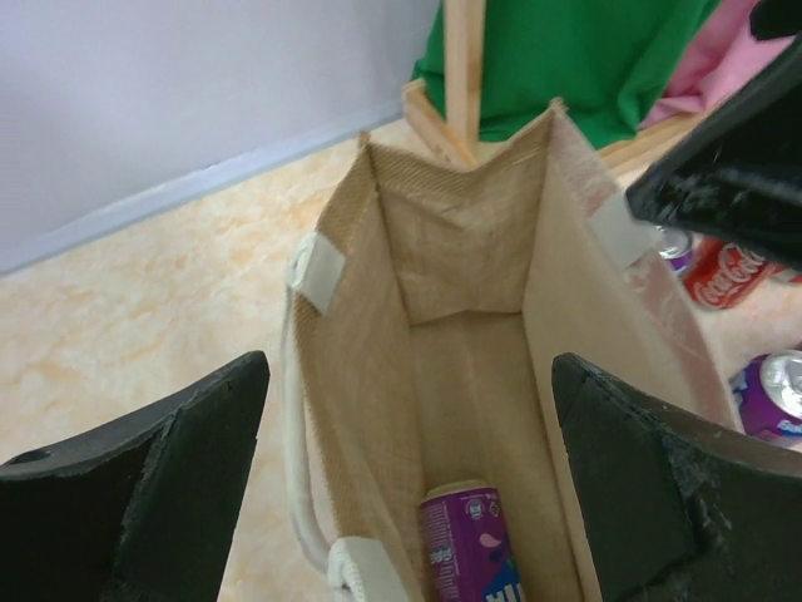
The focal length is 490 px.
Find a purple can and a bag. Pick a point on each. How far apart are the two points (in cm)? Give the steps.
Purple can: at (469, 548), depth ≈ 35.1 cm
Bag: at (441, 281), depth ≈ 40.7 cm
Offset across the image ≈ 19.5 cm
Depth offset = 40.7 - 35.1 = 5.6 cm
Distance = sqrt(offset across the image^2 + depth offset^2) = sqrt(19.5^2 + 5.6^2) = 20.3 cm
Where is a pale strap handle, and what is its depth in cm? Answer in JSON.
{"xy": [357, 565], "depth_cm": 18.8}
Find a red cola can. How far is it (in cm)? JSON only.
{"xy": [724, 272], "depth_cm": 44.7}
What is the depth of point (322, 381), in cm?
25.6
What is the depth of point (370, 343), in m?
0.36
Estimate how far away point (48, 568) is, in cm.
6.3
